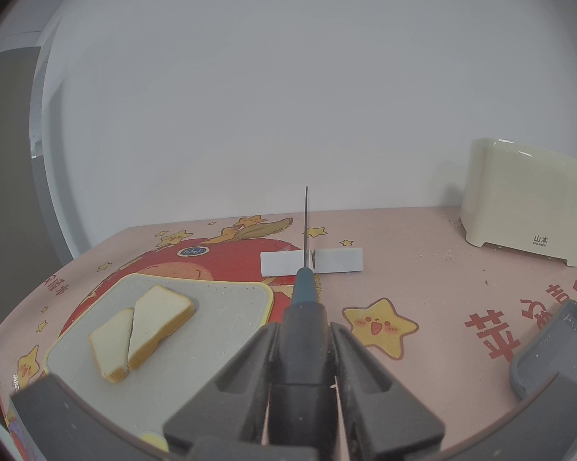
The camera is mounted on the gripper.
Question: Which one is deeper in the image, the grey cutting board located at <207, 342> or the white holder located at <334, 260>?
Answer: white holder

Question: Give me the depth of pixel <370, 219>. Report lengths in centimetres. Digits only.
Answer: 34.2

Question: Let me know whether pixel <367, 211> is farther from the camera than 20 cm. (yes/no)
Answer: yes

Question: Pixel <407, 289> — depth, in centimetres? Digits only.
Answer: 15.9

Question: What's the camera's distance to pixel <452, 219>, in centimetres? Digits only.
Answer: 28.6

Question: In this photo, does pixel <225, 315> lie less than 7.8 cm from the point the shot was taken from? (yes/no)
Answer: no

